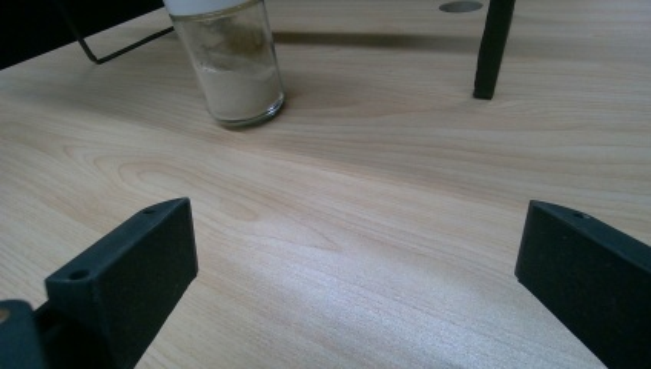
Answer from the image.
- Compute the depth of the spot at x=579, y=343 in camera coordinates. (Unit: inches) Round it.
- 4 inches
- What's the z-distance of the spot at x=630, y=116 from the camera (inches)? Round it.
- 7 inches
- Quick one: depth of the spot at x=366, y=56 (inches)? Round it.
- 11 inches
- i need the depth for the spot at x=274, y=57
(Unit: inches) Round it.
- 8 inches
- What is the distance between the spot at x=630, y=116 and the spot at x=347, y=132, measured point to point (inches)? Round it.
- 6 inches
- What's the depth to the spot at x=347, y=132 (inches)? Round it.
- 8 inches
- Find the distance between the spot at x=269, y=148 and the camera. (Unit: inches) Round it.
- 7 inches
